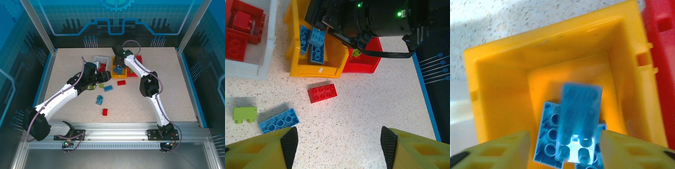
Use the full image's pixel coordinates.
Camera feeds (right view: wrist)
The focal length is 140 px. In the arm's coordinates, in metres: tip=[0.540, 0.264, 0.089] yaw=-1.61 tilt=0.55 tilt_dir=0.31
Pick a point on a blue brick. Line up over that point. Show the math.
Blue brick: pixel (580, 106)
Going straight down, the gripper lands at: (570, 127)
Error right in the image ≈ 0.008 m
Error up in the image ≈ 0.018 m
Image right, in the arm's axes = (cos(yaw), sin(yaw)) = (cos(-1.61), sin(-1.61)) = (-0.039, -0.999)
Image up, in the arm's axes = (-sin(yaw), cos(yaw)) = (0.999, -0.039)
Move = error right * image right + error up * image up = 0.008 * (-0.039, -0.999) + 0.018 * (0.999, -0.039) = (0.018, -0.009) m
Target = tip + move = (0.540, 0.264) + (0.018, -0.009) = (0.558, 0.255) m
Length of the move = sqrt(0.018^2 + (-0.009)^2) = 0.02012 m
Already lined up (within 0.02 m)? 0.02012 >= 0.02, so no
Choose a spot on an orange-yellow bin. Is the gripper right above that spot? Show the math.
Orange-yellow bin: pixel (499, 91)
Going straight down, the gripper lands at: (570, 127)
Error right in the image ≈ -0.061 m
Error up in the image ≈ 0.032 m
Image right, in the arm's axes = (cos(yaw), sin(yaw)) = (cos(-1.61), sin(-1.61)) = (-0.039, -0.999)
Image up, in the arm's axes = (-sin(yaw), cos(yaw)) = (0.999, -0.039)
Move = error right * image right + error up * image up = -0.061 * (-0.039, -0.999) + 0.032 * (0.999, -0.039) = (0.034, 0.060) m
Target = tip + move = (0.540, 0.264) + (0.034, 0.060) = (0.574, 0.324) m
Length of the move = sqrt(0.034^2 + 0.060^2) = 0.069 m
Lined up (within 0.02 m)? 0.069 >= 0.02, so no
